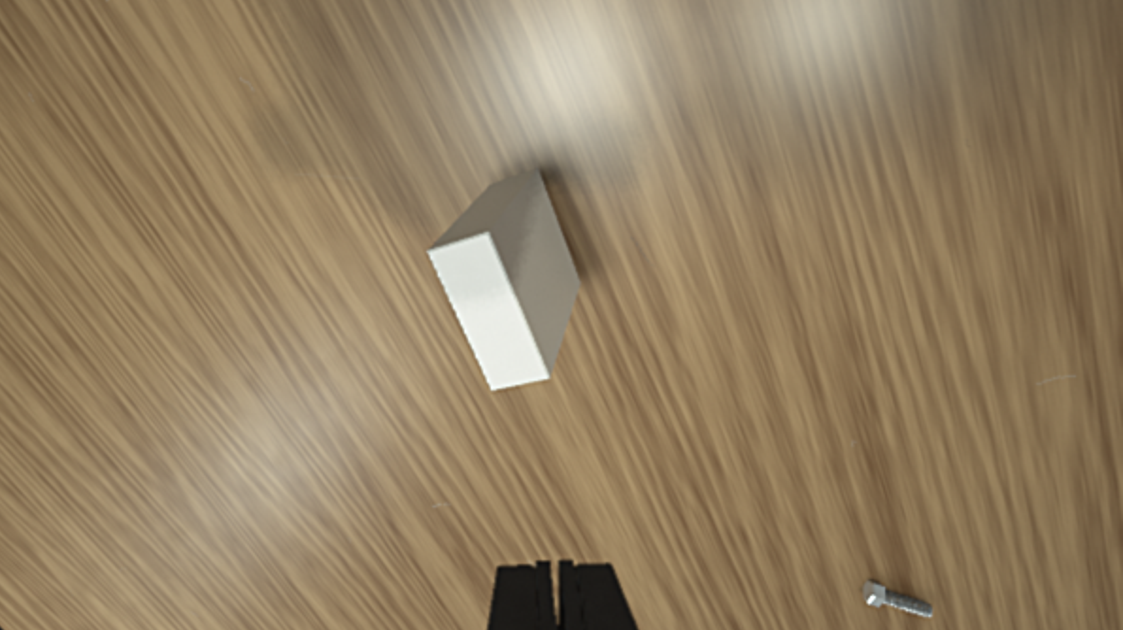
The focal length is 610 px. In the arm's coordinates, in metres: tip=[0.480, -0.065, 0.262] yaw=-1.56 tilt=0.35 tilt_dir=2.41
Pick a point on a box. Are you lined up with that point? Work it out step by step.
Box: pixel (510, 280)
Going straight down, the gripper lands at: (636, 182)
Gap right in the image ≈ -0.041 m
Gap up in the image ≈ -0.015 m
Image right, in the arm's axes = (cos(yaw), sin(yaw)) = (cos(-1.56), sin(-1.56)) = (0.011, -1.000)
Image up, in the arm's axes = (-sin(yaw), cos(yaw)) = (1.000, 0.011)
Move = gap right · image right + gap up · image up = -0.041 · (0.011, -1.000) + (-0.015) · (1.000, 0.011) = (-0.015, 0.041) m
Goal = tip + move = (0.480, -0.065) + (-0.015, 0.041) = (0.465, -0.024) m
Length of the move = √((-0.015)² + 0.041²) = 0.044 m
Lined up (within 0.02 m)? 0.044 ≥ 0.02, so no
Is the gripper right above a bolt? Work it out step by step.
Bolt: pixel (893, 598)
Going straight down, the gripper lands at: (636, 182)
Gap right in the image ≈ 0.171 m
Gap up in the image ≈ -0.246 m
Image right, in the arm's axes = (cos(yaw), sin(yaw)) = (cos(-1.56), sin(-1.56)) = (0.011, -1.000)
Image up, in the arm's axes = (-sin(yaw), cos(yaw)) = (1.000, 0.011)
Move = gap right · image right + gap up · image up = 0.171 · (0.011, -1.000) + (-0.246) · (1.000, 0.011) = (-0.244, -0.174) m
Goal = tip + move = (0.480, -0.065) + (-0.244, -0.174) = (0.236, -0.239) m
Length of the move = √((-0.244)² + (-0.174)²) = 0.300 m
Lined up (within 0.02 m)? 0.300 ≥ 0.02, so no
